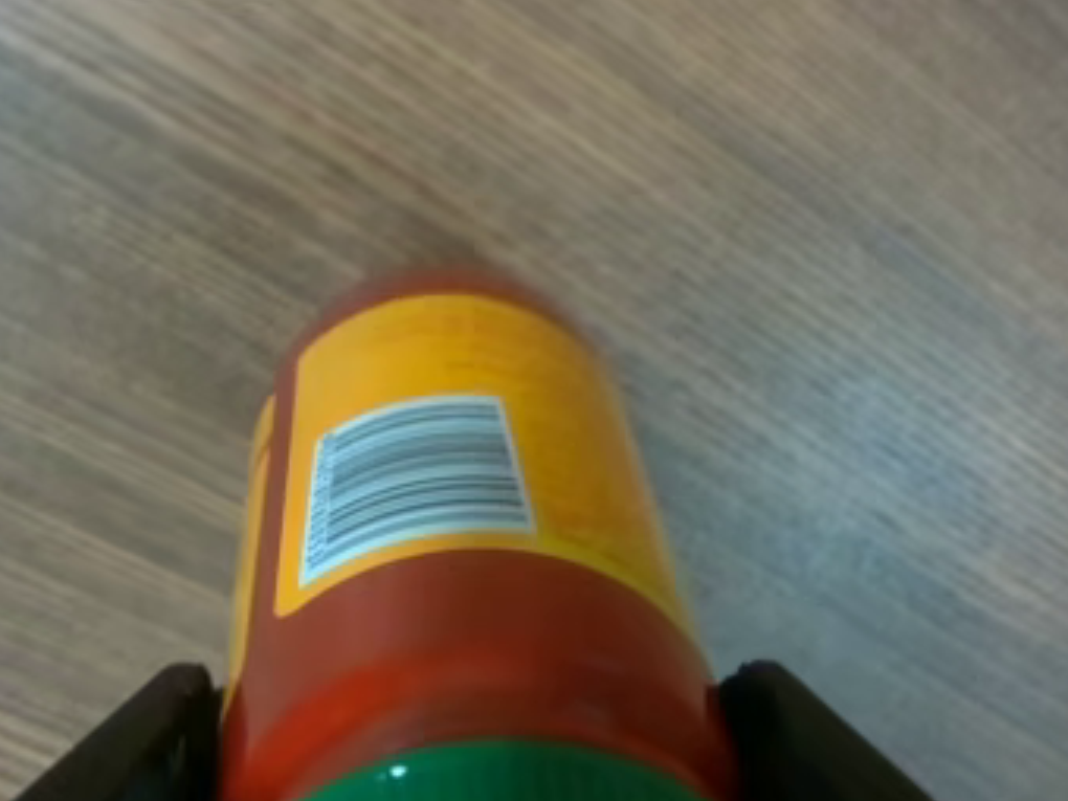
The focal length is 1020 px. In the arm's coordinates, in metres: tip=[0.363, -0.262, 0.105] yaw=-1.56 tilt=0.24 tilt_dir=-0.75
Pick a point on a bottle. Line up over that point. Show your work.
Bottle: pixel (479, 777)
Spot straight below the gripper: (377, 366)
Error right in the picture ≈ -0.004 m
Error up in the picture ≈ 0.013 m (measured parallel to the ground, though from here the point appears below the landing spot)
Picture right, in the arm's axes = (cos(yaw), sin(yaw)) = (cos(-1.56), sin(-1.56)) = (0.011, -1.000)
Picture up, in the arm's axes = (-sin(yaw), cos(yaw)) = (1.000, 0.011)
Move = error right · picture right + error up · picture up = -0.004 · (0.011, -1.000) + 0.013 · (1.000, 0.011) = (0.013, 0.004) m
Target = tip + move = (0.363, -0.262) + (0.013, 0.004) = (0.376, -0.258) m
Distance to move = √(0.013² + 0.004²) = 0.014 m
Lined up to begin with (within 0.02 m)? 0.014 < 0.02, so yes
